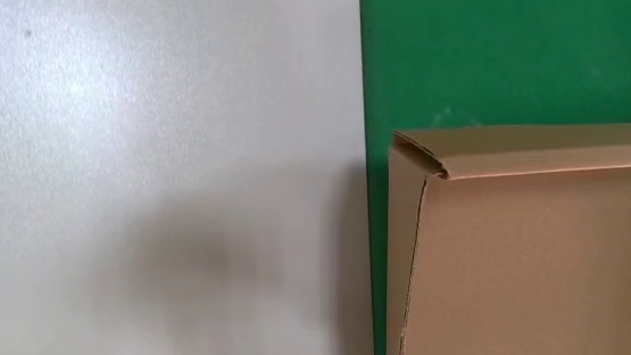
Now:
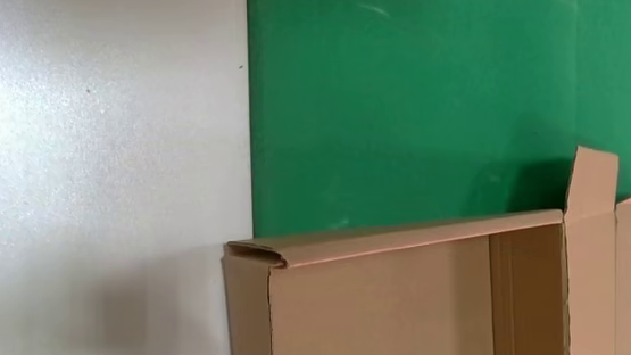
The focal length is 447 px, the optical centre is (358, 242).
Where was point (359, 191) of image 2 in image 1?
[462, 80]
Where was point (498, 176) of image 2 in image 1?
[601, 71]
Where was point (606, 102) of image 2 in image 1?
out of view
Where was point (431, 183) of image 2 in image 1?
[531, 75]
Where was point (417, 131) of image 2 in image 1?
[519, 20]
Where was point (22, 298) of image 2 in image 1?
[185, 161]
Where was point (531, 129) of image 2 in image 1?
out of view
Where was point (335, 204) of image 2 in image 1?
[440, 91]
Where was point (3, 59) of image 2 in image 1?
out of view
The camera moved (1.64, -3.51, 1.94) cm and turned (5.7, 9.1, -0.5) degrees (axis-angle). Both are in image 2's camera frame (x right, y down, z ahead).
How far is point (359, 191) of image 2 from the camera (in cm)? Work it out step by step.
In image 1: (462, 80)
Lens distortion: small
Corrected for the turn = (462, 80) rotated by (-5.7, -9.1, 0.5) degrees = (388, 132)
Shift in y = 132 − 191 = -59 px
Pixels from centre = 132 − 242 = -110 px
Depth = (focal length × move down − pixels from centre × move ahead) ÷ shift = (447 × (-3.51) − (-110) × 1.94) ÷ (-59) = (-1568.97 − (-213.4)) ÷ (-59) = -1355.57 ÷ (-59) = 23.0 cm
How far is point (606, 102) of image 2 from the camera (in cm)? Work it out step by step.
In image 1: out of view, so can't triangulate
Depth ≈ 36.5 cm
